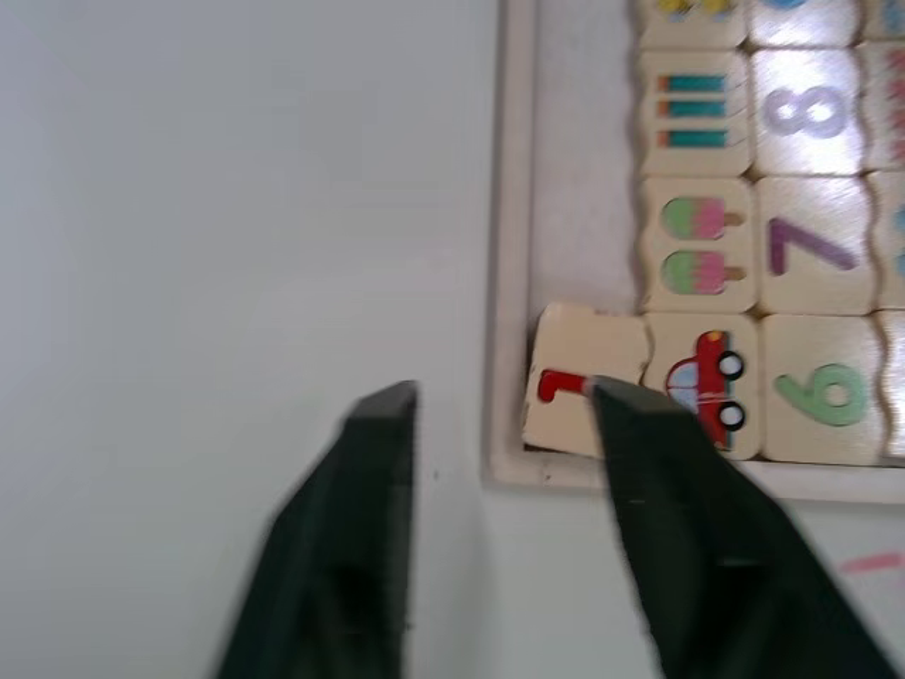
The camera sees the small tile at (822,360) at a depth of 0.133 m.
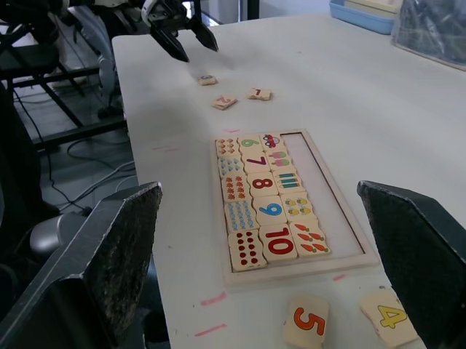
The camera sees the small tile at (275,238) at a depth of 0.249 m.
